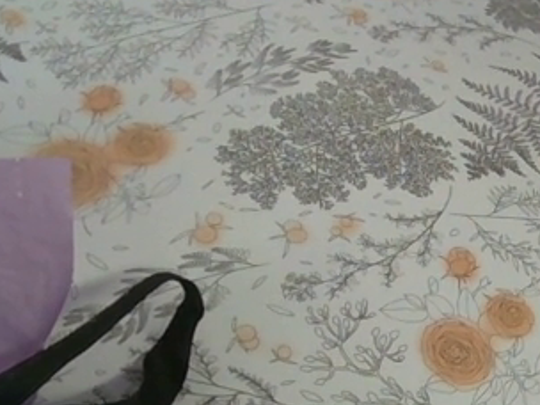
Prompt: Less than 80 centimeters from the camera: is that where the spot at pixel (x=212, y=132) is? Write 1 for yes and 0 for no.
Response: 1

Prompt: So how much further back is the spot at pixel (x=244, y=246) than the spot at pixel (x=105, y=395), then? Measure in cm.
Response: Close to 5.9 centimeters.

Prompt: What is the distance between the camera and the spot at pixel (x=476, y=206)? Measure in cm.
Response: Estimated at 44.2 centimeters.

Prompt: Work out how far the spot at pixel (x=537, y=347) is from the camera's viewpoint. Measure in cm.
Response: Roughly 38.8 centimeters from the viewpoint.

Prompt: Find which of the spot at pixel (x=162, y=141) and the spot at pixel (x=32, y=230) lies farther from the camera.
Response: Farther: the spot at pixel (x=162, y=141)

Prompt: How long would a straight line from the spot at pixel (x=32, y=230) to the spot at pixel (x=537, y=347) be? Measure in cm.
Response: I'd say 25.3 centimeters.

